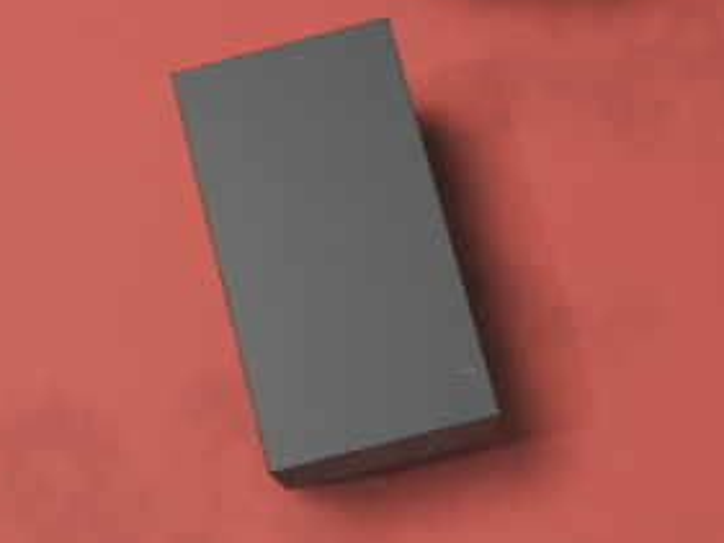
The block at (336, 256) sits 24.0 centimetres from the camera.
Seen from the camera, the spot at pixel (550, 523) lies at a depth of 27.3 centimetres.
The depth of the spot at pixel (132, 536) is 27.4 centimetres.
Straight-line distance, the block at (336, 256) to the spot at pixel (124, 129): 7.0 centimetres.
The spot at pixel (691, 178) lies at roughly 28.5 centimetres from the camera.
